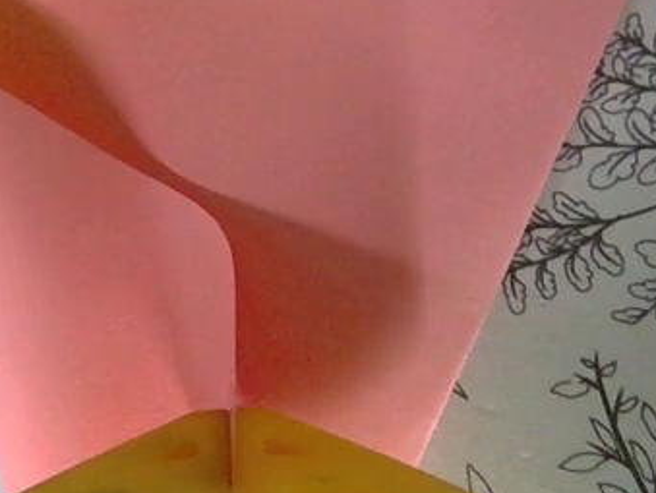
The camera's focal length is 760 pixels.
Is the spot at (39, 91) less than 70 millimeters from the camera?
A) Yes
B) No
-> B) No
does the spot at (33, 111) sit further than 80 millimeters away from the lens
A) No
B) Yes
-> B) Yes
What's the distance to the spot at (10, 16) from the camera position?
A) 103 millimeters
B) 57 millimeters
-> A) 103 millimeters
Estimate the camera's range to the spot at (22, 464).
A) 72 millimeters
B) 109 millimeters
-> B) 109 millimeters
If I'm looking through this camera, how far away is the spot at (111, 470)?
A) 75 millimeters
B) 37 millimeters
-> A) 75 millimeters
